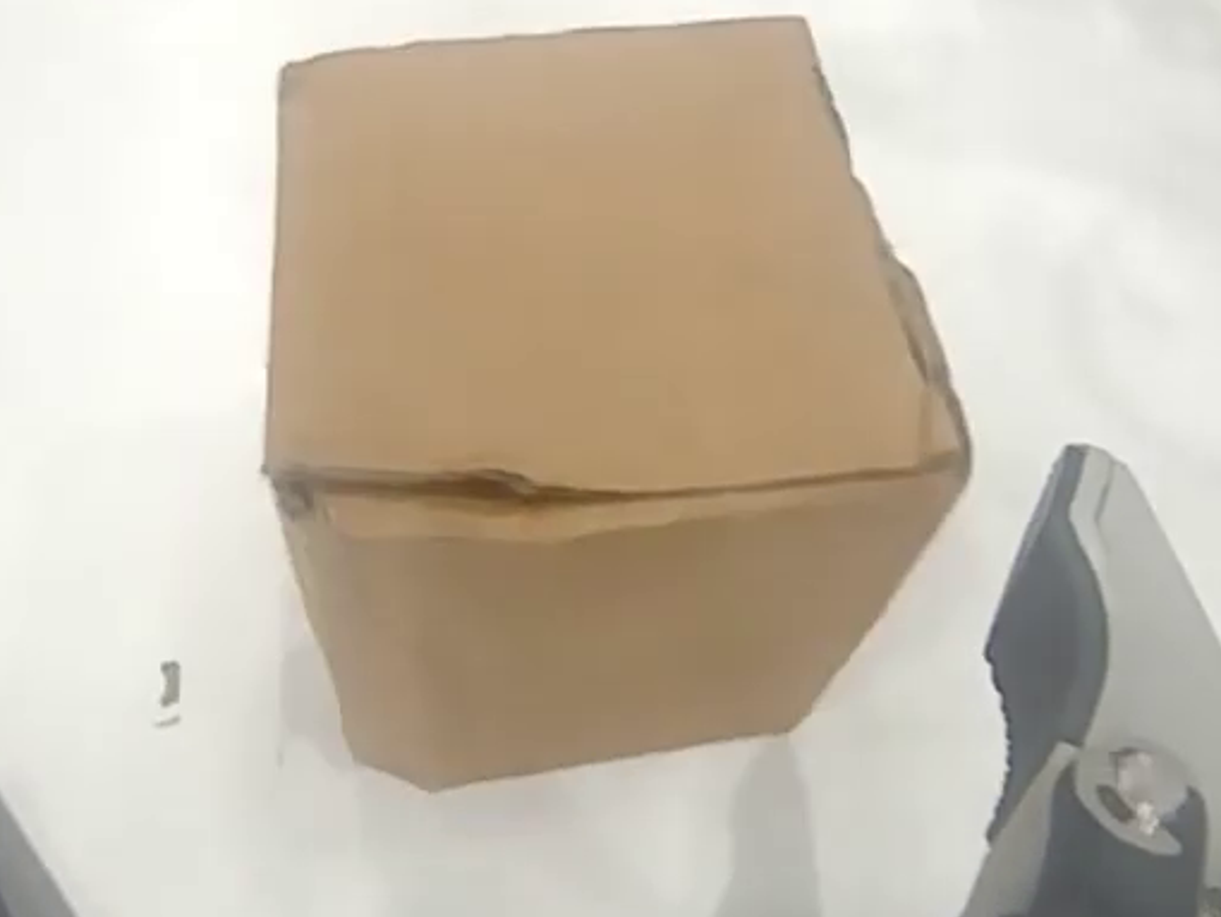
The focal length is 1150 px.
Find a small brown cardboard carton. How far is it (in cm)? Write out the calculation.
Pixel: (597, 393)
Edge pixels: (264, 441), (935, 331)
Apparent size = sqrt((935 - 264)^2 + (441 - 331)^2) = 680 px
Real size: about 8.1 cm
Distance = focal length * real size / apparent size = 1150 * 8.1 / 680 = 13.7 cm
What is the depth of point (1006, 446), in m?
0.230
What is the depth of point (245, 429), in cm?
23.2
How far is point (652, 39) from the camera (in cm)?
16.7
